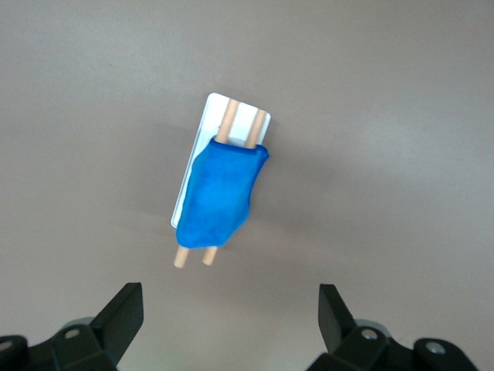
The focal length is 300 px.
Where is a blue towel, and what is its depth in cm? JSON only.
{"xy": [225, 169], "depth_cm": 38.7}
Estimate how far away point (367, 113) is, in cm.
52.1
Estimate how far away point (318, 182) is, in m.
0.545
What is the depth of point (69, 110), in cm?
47.0
